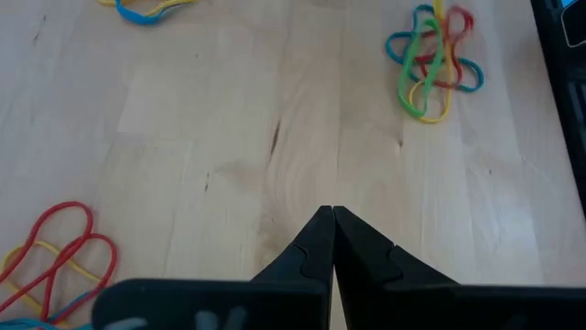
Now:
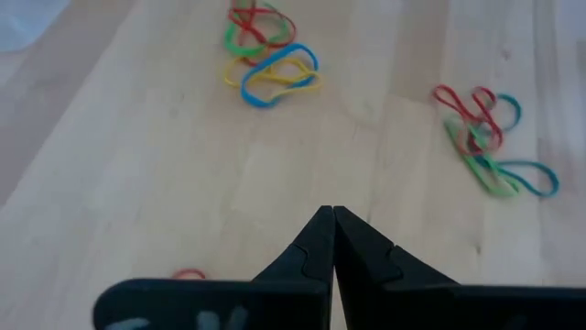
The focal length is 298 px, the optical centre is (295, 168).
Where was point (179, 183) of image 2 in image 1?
[50, 113]
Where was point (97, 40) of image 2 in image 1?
out of view
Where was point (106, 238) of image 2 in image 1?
out of view
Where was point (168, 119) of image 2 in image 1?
[30, 46]
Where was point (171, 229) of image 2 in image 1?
[43, 163]
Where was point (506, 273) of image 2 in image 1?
[431, 162]
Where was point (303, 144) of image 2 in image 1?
[198, 58]
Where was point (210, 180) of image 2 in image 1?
[88, 106]
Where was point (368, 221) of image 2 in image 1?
[278, 128]
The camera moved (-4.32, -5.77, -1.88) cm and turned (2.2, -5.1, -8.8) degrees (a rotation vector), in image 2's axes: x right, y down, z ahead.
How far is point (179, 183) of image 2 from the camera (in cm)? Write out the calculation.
Match in image 1: (50, 113)
Lens distortion: small
With the camera's turn undone = (50, 113) rotated by (-2.2, 5.1, 8.8) degrees = (103, 96)
Disparity in y = 96 - 183 = -87 px
Pixels from centre = 96 - 168 = -72 px
Depth = (focal length · move down - pixels from centre · move ahead) / disparity = (298 · (-5.77) - (-72) · (-1.88)) / (-87) = (-1719.46 - 135.36) / (-87) = -1854.82 / (-87) = 21.3 cm
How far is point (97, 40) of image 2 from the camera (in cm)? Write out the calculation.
Match in image 1: out of view, so can't triangulate
Depth by eye ≈ 24.1 cm
